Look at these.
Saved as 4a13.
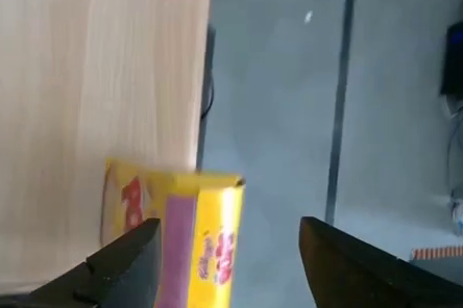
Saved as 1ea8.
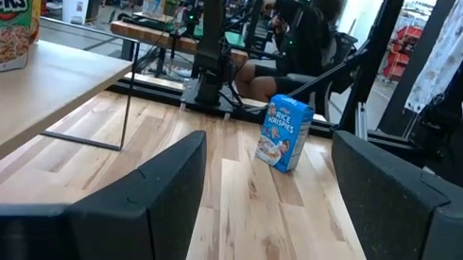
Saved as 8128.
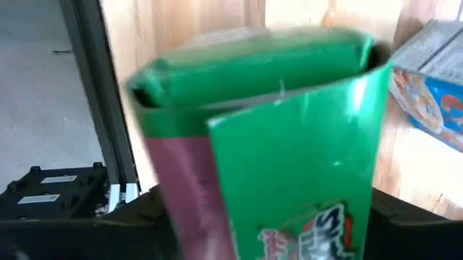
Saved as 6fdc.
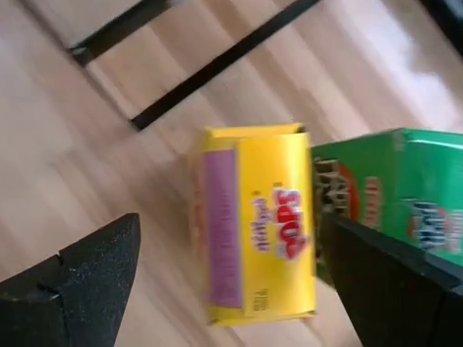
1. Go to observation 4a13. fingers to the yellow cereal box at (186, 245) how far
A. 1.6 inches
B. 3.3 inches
A
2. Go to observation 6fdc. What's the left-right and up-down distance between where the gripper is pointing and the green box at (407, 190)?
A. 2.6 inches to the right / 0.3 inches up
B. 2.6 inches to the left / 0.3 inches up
A
